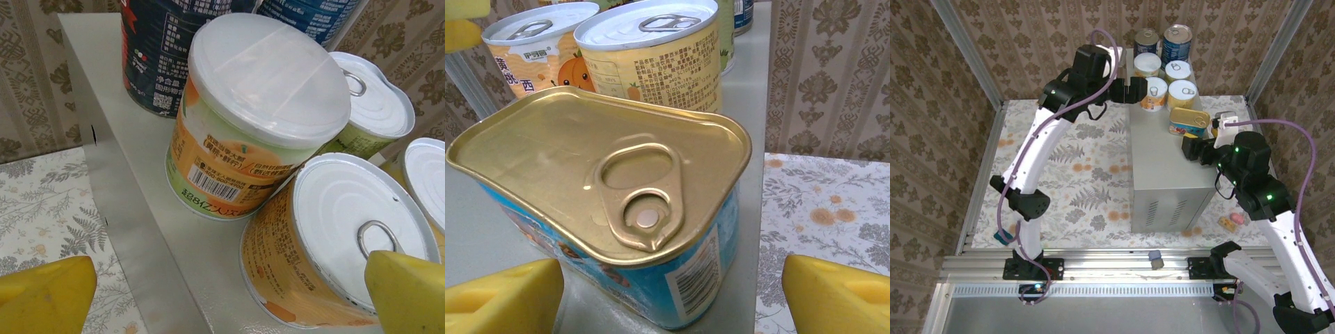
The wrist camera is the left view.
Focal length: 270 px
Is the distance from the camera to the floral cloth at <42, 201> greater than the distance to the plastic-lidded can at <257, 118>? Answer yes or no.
yes

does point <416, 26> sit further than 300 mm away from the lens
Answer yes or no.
yes

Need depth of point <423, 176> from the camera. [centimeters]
14.8

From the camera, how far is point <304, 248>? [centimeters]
10.3

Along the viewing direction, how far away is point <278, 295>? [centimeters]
12.8

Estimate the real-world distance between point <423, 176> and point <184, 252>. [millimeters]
139

